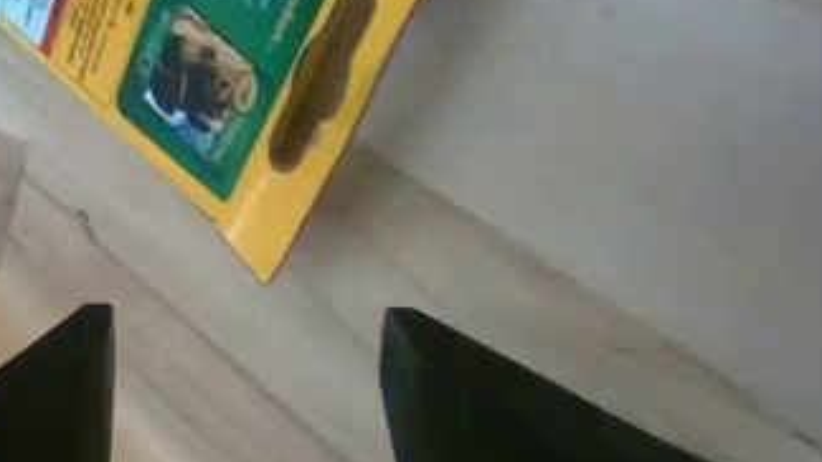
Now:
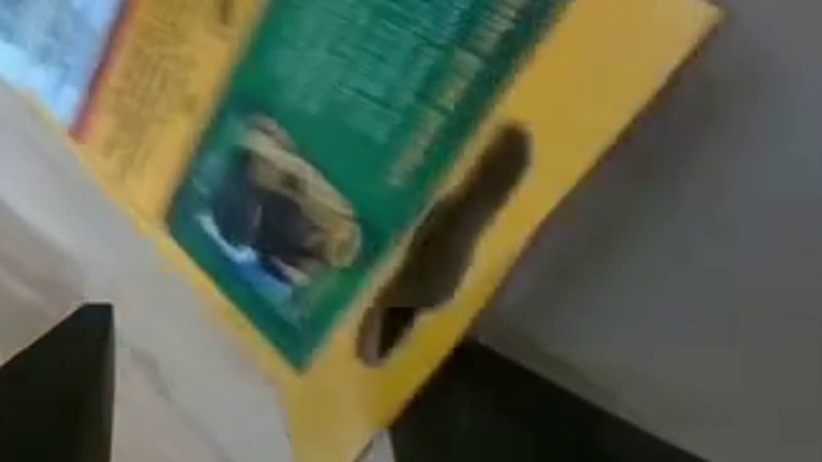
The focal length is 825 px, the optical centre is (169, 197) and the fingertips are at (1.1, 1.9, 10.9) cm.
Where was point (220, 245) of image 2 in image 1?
[158, 113]
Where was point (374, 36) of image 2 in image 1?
out of view
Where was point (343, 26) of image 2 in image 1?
out of view
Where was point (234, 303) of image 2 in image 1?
[171, 156]
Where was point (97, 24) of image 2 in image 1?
out of view
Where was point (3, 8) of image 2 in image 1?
out of view
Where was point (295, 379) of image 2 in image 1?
[222, 204]
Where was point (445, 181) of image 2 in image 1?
[311, 29]
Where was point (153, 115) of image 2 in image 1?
[103, 21]
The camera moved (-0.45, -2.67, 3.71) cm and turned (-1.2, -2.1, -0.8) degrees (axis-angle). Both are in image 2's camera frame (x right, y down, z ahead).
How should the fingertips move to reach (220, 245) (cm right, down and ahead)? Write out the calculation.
Match in image 1: (158, 113)
Lens distortion: small
With the camera's turn undone = (158, 113) rotated by (1.2, 2.1, 0.8) degrees = (190, 96)
Parallax in y = 96 - 245 = -149 px
Pixels from centre = 96 - 197 = -101 px
Depth = (focal length * move down - pixels from centre * move ahead) / parallax = (825 * (-2.67) - (-101) * 3.71) / (-149) = (-2202.75 - (-374.71)) / (-149) = -1828.04 / (-149) = 12.3 cm
Right of the camera = (x - centre x) * depth / focal length = (220 - 169) * 12.3 / 825 = 0.8 cm
Down from the camera = (y - centre y) * depth / focal length = (245 - 197) * 12.3 / 825 = 0.7 cm
From the fingertips = (right, down, depth) - fingertips = (0.8, 0.7, 12.3) - (1.1, 1.9, 10.9) = (-0.3, -1.2, 1.4) cm
Would the fingertips close on that exact spot? no
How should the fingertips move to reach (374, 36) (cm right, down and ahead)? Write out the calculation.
Match in image 1: out of view, so can't triangulate
Estimated depth ≈ 9.6 cm
Right of the camera = (x - centre x) * depth / focal length = (374 - 169) * 9.6 / 825 = 2.4 cm
Down from the camera = (y - centre y) * depth / focal length = (36 - 197) * 9.6 / 825 = -1.9 cm
From the fingertips = (right, down, depth) - fingertips = (2.4, -1.9, 9.6) - (1.1, 1.9, 10.9) = (1.3, -3.8, -1.3) cm
Would the fingertips close on that exact spot? no
